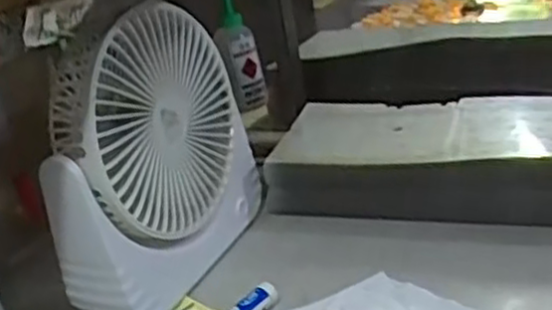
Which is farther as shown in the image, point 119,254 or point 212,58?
point 212,58

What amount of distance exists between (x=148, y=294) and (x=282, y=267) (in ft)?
0.378

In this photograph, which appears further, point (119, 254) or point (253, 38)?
point (253, 38)

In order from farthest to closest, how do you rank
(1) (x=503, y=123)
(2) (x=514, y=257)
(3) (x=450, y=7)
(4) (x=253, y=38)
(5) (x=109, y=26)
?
(3) (x=450, y=7), (4) (x=253, y=38), (1) (x=503, y=123), (2) (x=514, y=257), (5) (x=109, y=26)

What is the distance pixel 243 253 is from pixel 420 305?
0.535ft

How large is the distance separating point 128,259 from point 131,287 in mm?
19

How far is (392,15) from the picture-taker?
1309 mm

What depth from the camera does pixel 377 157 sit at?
1.906ft

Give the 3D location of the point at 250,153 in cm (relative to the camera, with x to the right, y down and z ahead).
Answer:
(-2.2, -0.1, 63.4)

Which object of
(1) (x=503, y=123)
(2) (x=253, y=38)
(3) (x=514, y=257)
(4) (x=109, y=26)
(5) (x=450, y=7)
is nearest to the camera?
(4) (x=109, y=26)

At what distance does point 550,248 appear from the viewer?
524 millimetres

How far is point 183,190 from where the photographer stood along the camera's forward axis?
543 millimetres

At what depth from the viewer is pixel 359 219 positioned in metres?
0.597

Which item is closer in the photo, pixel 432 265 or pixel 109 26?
pixel 109 26

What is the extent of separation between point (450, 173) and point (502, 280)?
0.298ft

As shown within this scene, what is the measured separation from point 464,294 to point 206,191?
20.3 cm

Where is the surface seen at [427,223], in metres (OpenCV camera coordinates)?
(0.118, 0.053, 0.579)

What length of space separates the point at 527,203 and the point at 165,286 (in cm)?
26.9

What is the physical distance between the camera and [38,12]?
1.256ft

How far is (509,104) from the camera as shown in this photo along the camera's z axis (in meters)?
0.611

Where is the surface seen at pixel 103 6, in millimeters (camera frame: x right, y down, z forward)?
(-104, -90, 450)

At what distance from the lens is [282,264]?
0.578 metres

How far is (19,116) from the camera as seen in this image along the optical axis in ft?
2.329
